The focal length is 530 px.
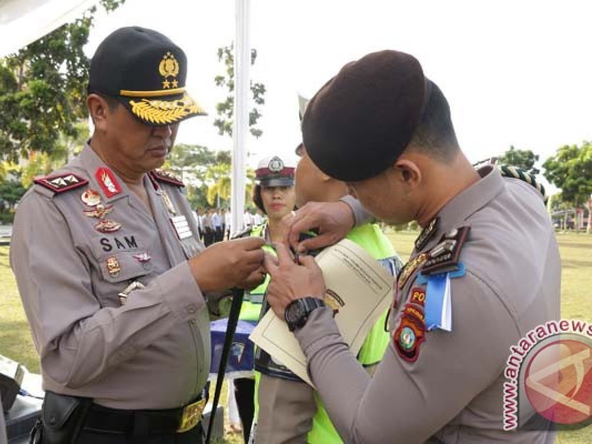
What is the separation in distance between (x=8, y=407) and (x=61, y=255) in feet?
8.03

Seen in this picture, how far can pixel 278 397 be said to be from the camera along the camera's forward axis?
1537 millimetres

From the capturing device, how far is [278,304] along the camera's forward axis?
132 centimetres

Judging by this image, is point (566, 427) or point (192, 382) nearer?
point (566, 427)

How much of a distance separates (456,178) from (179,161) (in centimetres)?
5597

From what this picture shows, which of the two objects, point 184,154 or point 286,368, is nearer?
point 286,368

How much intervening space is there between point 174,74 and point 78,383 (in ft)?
3.25

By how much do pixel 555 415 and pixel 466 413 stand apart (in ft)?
0.63

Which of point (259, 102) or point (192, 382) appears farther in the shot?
point (259, 102)

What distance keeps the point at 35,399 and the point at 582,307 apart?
891 cm

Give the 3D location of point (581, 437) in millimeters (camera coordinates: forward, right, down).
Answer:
(4264, 2311, 1746)

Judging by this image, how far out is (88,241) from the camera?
5.06 ft

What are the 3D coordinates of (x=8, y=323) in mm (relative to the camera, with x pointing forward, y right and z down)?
(7516, -4079, 1445)

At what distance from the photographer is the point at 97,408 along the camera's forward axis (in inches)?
62.8

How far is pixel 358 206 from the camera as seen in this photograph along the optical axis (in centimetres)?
176

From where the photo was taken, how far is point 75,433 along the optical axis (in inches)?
62.3

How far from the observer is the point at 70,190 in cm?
161

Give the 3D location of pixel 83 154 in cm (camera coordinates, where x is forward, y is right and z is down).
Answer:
(179, -72, -23)

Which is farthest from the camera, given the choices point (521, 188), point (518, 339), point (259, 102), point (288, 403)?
point (259, 102)

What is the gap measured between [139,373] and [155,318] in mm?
316

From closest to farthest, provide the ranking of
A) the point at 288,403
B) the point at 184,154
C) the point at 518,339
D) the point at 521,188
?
the point at 518,339
the point at 521,188
the point at 288,403
the point at 184,154

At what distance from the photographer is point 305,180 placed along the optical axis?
1795mm

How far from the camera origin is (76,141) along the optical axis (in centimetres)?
2677
